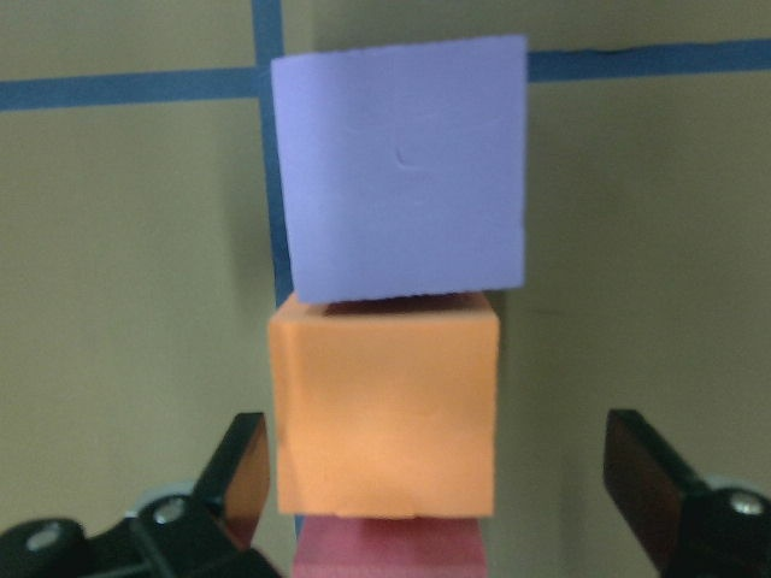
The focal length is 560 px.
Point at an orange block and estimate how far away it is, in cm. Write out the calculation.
Pixel: (383, 394)
Edge pixels: (276, 407), (494, 404)
Size in the image = √((494 − 276)² + (407 − 404)²) = 218 px
Real size ≈ 4.8 cm
Depth = focal length × real size / size in the image = 560 × 4.8 / 218 = 12.3 cm
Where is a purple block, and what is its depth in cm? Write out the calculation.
Pixel: (402, 137)
Edge pixels: (397, 46), (418, 293)
Size in the image = √((418 − 397)² + (293 − 46)²) = 248 px
Real size ≈ 4.7 cm
Depth = focal length × real size / size in the image = 560 × 4.7 / 248 = 10.6 cm
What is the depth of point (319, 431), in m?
0.125
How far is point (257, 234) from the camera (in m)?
0.177
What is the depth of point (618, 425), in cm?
13.5
